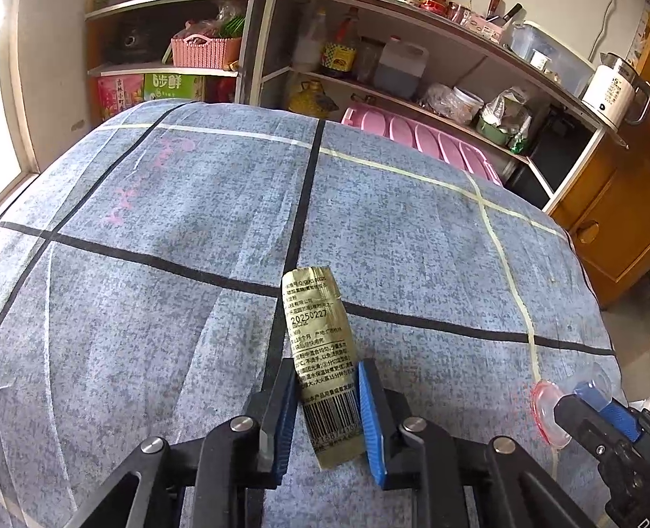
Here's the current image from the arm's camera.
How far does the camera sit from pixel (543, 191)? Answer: Roughly 853 millimeters.
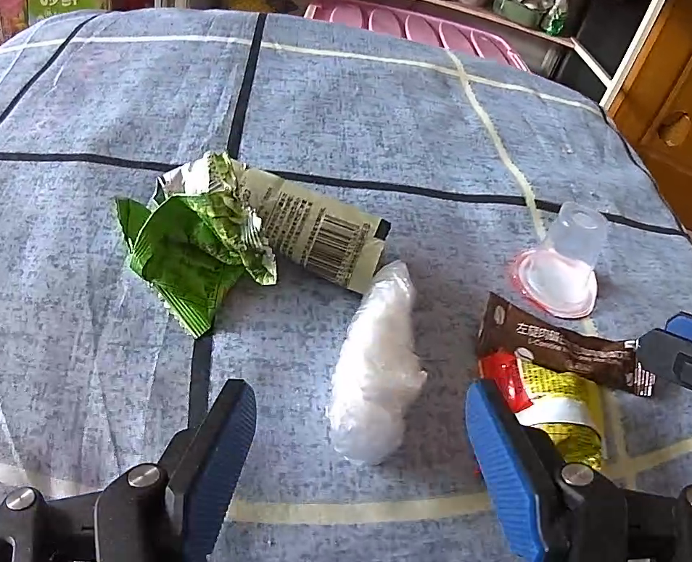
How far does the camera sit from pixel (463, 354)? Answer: Roughly 173 millimeters.
